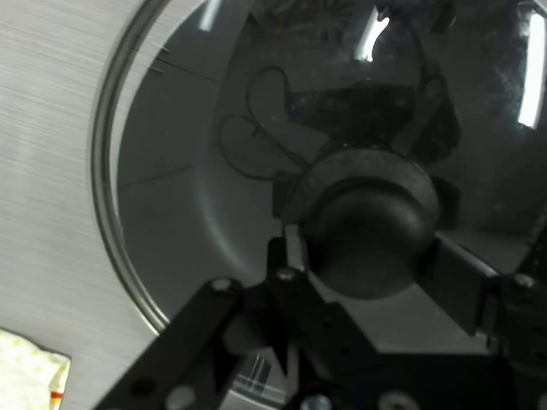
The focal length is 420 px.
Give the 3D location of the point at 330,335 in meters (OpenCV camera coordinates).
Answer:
(0.013, 0.029, 0.094)

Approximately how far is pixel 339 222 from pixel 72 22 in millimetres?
278

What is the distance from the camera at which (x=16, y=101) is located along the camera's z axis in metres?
0.332

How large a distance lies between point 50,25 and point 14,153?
0.105 metres

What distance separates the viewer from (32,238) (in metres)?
0.361

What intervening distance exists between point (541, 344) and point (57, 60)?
348 mm

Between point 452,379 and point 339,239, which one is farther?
point 339,239

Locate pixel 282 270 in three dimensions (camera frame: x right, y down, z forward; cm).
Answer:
(0.3, 2.0, 12.8)

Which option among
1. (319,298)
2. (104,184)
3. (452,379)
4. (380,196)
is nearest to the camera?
(452,379)

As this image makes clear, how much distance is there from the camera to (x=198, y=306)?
109 mm

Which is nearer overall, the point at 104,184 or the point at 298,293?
the point at 298,293

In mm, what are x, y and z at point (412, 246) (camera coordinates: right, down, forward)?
(47, 14, 140)

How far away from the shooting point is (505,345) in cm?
9.2

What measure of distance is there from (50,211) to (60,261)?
0.045m

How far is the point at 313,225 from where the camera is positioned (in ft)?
0.482

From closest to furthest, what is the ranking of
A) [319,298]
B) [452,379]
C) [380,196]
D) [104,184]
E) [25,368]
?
[452,379] < [319,298] < [380,196] < [104,184] < [25,368]

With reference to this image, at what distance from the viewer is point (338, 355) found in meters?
0.088

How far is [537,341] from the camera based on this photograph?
9.3 centimetres

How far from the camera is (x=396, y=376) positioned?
81mm

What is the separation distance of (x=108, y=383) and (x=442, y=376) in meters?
0.375

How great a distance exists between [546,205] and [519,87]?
0.053 m

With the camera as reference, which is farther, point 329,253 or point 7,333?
point 7,333

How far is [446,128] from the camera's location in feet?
0.583
